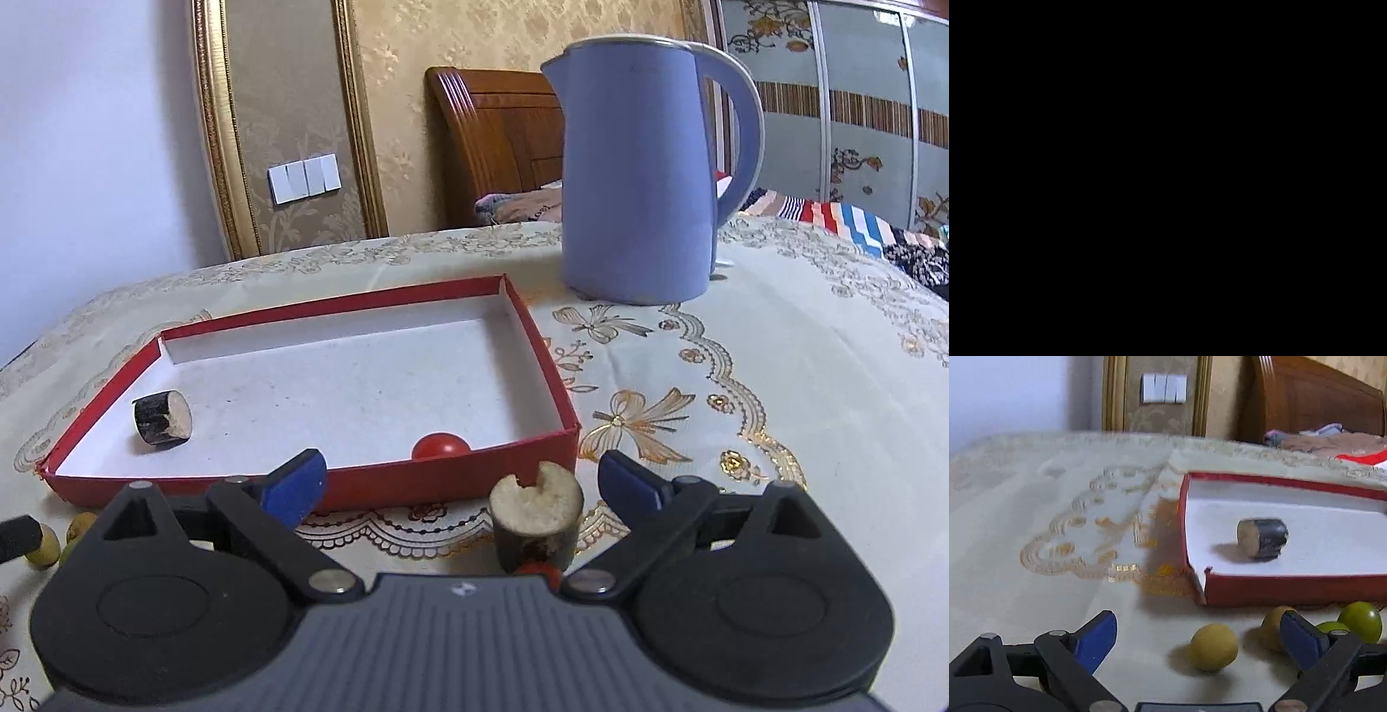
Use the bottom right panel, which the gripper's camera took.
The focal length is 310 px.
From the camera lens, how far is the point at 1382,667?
7.8 cm

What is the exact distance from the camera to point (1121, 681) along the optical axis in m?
0.158

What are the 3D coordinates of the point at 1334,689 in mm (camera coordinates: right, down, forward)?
(41, 39, 63)

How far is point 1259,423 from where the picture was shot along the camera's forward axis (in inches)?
47.20

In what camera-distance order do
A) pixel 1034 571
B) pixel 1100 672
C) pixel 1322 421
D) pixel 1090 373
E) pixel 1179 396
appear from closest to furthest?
1. pixel 1100 672
2. pixel 1034 571
3. pixel 1090 373
4. pixel 1179 396
5. pixel 1322 421

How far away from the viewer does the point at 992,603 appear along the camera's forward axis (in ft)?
0.664

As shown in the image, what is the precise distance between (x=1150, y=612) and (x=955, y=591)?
15.9cm

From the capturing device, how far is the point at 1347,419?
1.644 m

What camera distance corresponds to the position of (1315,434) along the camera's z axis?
4.274ft

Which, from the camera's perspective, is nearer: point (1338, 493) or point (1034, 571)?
point (1034, 571)

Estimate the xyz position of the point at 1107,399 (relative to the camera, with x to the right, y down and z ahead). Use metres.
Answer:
(-0.187, -0.399, 0.869)

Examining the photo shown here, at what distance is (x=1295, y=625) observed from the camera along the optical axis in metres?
0.116

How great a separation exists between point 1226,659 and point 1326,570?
0.494 ft

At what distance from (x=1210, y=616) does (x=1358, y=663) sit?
131 millimetres

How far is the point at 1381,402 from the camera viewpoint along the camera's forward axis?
200.7 centimetres

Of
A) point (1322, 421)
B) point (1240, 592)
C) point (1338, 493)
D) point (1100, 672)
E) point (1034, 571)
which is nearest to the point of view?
point (1100, 672)

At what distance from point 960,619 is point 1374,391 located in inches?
106.12

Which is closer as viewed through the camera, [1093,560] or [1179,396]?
[1093,560]

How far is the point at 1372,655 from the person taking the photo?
7.9 cm

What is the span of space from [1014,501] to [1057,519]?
0.085m

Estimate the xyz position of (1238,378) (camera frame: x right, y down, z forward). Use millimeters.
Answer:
(282, -653, 1185)

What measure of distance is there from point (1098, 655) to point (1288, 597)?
142mm

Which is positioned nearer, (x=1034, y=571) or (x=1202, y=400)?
(x=1034, y=571)
